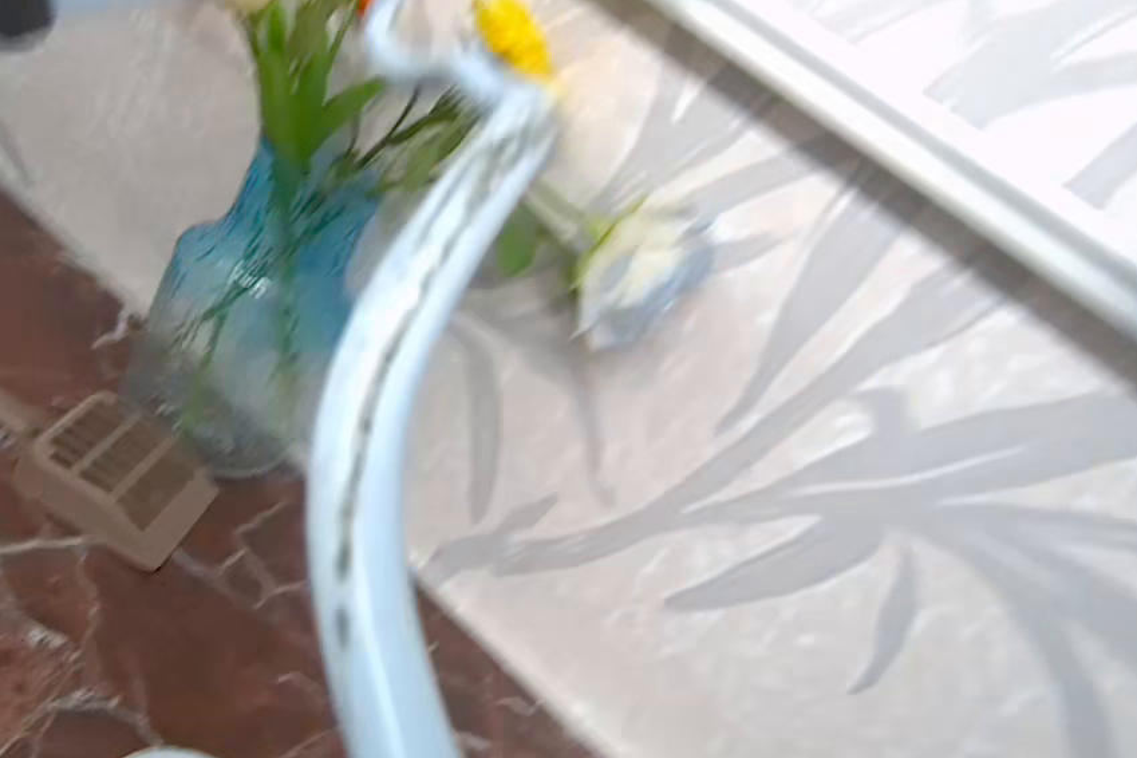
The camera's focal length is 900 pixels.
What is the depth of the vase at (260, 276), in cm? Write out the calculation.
Physical size ≈ 18.4 cm
Edges: (200, 457), (296, 171)
Size in the image = sqrt((296 - 200)^2 + (457 - 171)^2) = 302 px
Depth = focal length * physical size / size in the image = 900 * 18.4 / 302 = 54.8 cm
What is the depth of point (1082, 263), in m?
0.422
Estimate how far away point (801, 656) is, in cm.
55.1
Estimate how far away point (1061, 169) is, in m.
0.448
